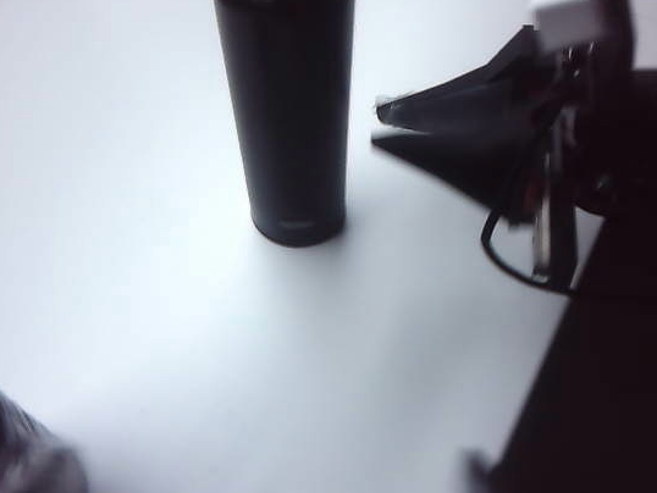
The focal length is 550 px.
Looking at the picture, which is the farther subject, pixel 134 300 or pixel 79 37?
pixel 79 37

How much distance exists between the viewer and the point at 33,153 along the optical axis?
0.412 meters

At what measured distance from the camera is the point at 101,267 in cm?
35.6

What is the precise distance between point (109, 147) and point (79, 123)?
0.037 meters

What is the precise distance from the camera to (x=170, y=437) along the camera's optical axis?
29.6 cm

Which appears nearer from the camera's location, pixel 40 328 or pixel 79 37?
pixel 40 328

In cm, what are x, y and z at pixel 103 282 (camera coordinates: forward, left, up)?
(34.9, 14.3, -2.3)

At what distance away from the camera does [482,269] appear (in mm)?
360

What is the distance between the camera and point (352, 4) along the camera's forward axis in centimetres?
24.1

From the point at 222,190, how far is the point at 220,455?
18.3 cm

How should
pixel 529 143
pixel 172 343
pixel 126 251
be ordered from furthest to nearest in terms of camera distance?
pixel 126 251, pixel 172 343, pixel 529 143

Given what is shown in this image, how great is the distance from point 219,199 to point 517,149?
8.35 inches

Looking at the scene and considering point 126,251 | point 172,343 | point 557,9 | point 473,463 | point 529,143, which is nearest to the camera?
point 557,9

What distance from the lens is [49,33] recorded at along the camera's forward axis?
495mm

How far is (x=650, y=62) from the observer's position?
48.1 centimetres

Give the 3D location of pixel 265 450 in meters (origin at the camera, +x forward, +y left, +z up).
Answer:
(0.293, 0.033, -0.108)

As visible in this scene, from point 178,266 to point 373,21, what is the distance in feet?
0.989

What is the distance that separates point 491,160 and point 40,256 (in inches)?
11.25

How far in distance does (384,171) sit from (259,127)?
0.147 m

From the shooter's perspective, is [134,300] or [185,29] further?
[185,29]

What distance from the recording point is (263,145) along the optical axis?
0.290 meters

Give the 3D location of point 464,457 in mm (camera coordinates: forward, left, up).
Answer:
(293, -71, -111)

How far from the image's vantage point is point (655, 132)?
0.251 meters
